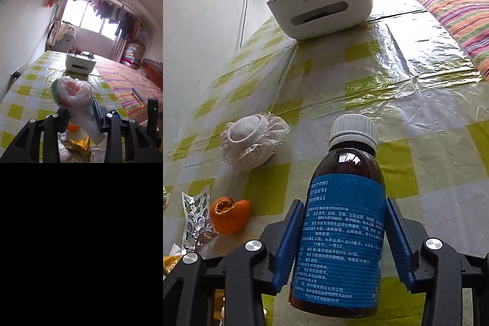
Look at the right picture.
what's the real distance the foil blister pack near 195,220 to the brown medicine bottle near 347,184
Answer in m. It comes to 0.203m.
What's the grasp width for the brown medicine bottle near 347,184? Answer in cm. I'd put it at 3.9cm.
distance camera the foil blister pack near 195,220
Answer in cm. I'd say 19.6cm.
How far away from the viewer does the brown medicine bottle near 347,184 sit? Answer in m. Somewhere near 0.101m.
